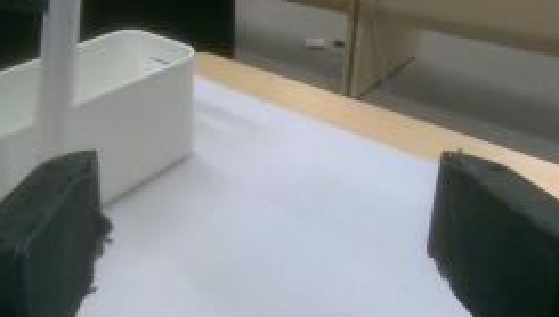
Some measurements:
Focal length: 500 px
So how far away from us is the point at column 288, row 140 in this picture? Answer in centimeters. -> 46.3 cm
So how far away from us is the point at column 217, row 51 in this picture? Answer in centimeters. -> 155.2 cm
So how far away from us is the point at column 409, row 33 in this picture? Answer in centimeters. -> 226.1 cm
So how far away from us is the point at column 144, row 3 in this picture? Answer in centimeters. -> 124.7 cm
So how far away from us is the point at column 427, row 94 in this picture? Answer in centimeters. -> 210.8 cm
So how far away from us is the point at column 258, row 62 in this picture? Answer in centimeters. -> 233.5 cm
